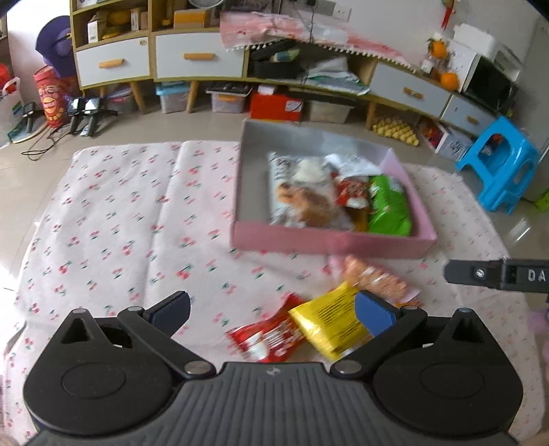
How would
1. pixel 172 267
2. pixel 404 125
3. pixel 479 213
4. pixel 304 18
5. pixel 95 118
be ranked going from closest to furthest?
pixel 172 267 → pixel 479 213 → pixel 304 18 → pixel 95 118 → pixel 404 125

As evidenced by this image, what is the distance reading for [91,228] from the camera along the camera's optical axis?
0.249 metres

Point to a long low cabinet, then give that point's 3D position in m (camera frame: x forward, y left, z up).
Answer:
(198, 58), at (0.778, 0.280, 0.664)

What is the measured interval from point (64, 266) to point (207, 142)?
10.54 inches

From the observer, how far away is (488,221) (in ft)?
1.213

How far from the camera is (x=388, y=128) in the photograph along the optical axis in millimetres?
1131

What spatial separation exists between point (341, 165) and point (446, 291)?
0.738 feet

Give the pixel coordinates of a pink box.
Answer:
[329, 242]

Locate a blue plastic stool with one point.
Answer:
[497,165]

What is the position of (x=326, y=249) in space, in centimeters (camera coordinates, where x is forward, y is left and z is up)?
(26.6, -5.8, -1.7)

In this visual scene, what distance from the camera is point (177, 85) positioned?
90.5 cm

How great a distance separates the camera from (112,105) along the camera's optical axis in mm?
887

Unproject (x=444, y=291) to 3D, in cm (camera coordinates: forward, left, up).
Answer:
(27.4, -22.6, -7.7)

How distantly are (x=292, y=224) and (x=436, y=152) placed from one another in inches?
52.81

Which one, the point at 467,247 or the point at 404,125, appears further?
the point at 404,125

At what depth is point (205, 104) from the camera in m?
1.042

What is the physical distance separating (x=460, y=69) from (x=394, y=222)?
121.3 centimetres

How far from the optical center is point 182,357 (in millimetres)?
63

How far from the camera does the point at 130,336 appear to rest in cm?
7.3

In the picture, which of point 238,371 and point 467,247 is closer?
point 238,371

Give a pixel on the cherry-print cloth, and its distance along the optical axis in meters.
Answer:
(130,212), 0.272 meters
